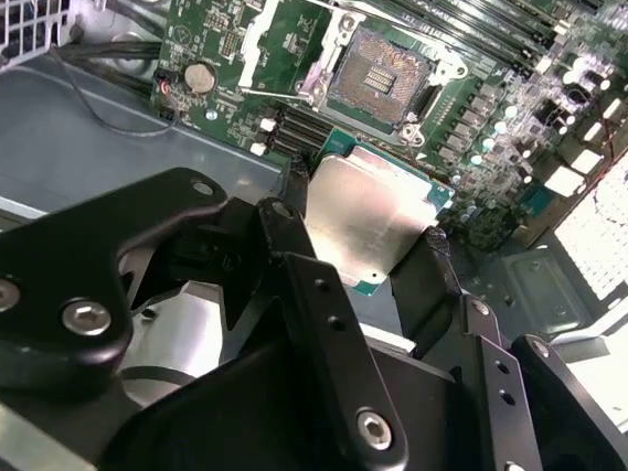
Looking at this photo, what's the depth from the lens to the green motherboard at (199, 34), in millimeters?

292

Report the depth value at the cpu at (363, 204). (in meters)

0.147

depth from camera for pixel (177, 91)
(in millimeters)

315

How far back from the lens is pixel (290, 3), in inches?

10.9

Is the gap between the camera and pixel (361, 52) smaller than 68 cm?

Yep

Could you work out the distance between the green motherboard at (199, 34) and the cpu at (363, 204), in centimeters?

21.1

